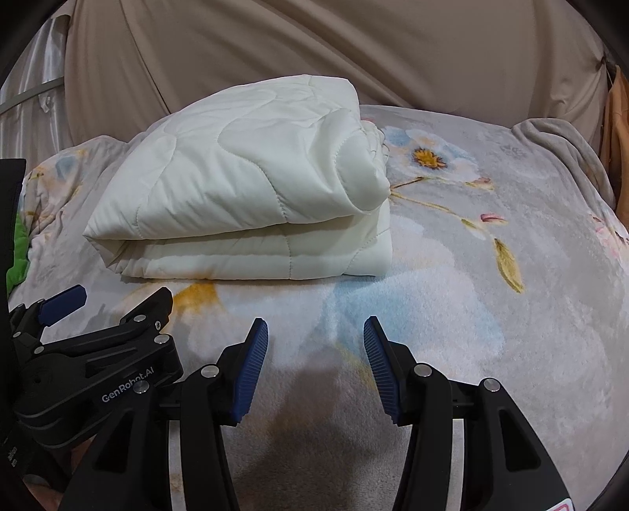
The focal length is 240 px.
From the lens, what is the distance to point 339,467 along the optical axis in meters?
0.083

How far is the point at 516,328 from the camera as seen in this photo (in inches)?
4.90

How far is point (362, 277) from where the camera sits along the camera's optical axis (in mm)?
172

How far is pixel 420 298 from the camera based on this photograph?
15.4cm

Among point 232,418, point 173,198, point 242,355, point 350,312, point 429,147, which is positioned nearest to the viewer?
point 232,418

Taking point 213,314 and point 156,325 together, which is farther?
point 213,314

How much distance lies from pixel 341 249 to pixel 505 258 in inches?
6.46

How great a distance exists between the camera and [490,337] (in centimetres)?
12.4

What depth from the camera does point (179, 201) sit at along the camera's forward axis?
122 mm

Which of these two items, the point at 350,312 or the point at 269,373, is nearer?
the point at 269,373

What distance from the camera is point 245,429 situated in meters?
0.099

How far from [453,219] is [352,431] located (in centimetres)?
21.7

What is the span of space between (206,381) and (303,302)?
0.317 ft

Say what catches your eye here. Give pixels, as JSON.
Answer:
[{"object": "orange cloth", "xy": [617, 130]}]

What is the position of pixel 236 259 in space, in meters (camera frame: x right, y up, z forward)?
(-0.054, 0.002, 0.158)

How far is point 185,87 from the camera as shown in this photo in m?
0.423

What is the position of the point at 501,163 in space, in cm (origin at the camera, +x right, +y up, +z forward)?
(32.5, 17.6, 30.9)

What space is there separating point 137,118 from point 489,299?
84.3 cm
